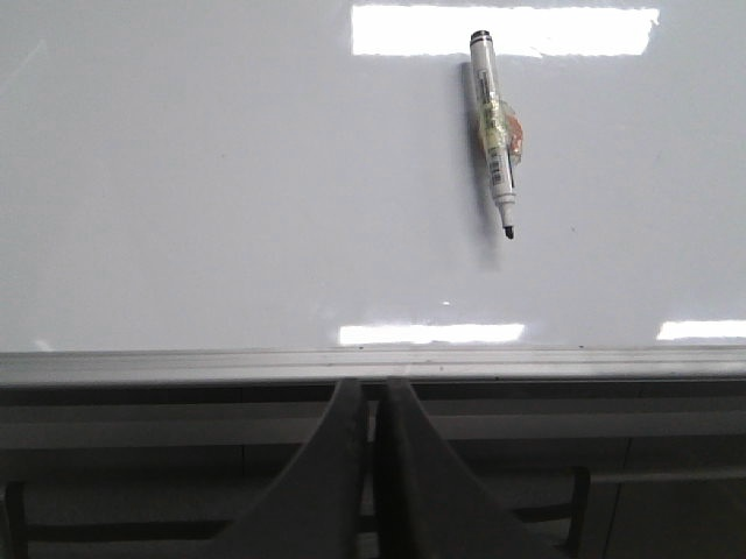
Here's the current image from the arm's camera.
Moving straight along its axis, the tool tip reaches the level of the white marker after 26.0 cm.
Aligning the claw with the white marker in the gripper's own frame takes 7.8 cm right and 2.4 cm up.
